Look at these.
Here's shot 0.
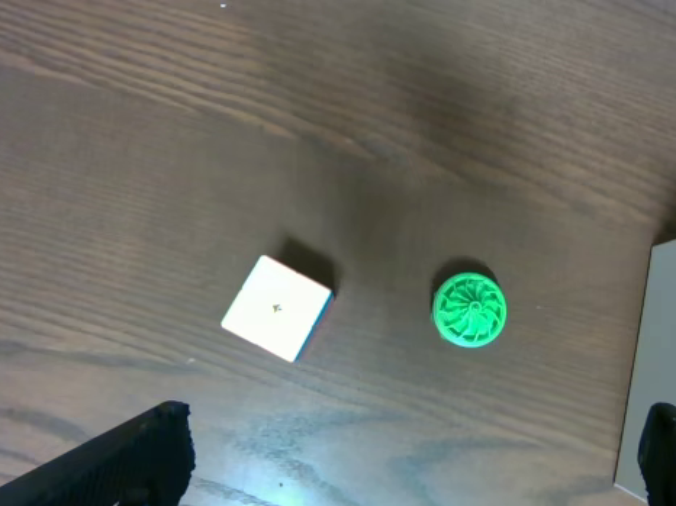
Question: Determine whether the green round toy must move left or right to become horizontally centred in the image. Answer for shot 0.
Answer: left

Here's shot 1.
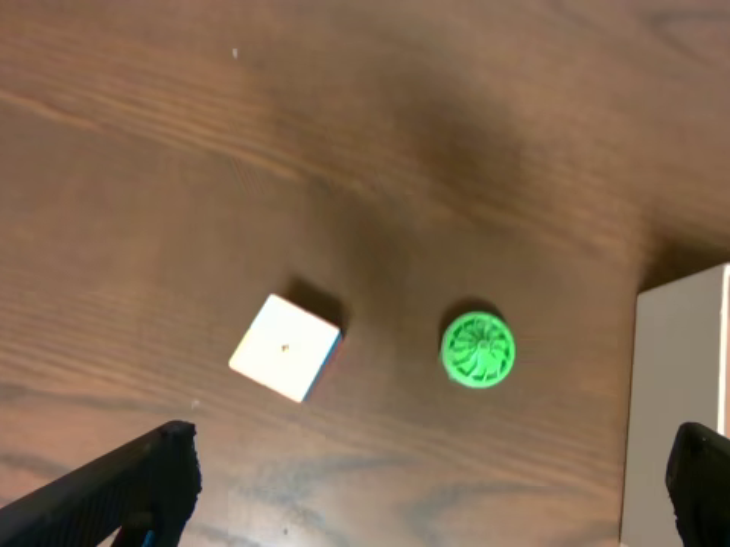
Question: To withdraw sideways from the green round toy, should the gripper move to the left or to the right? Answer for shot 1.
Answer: left

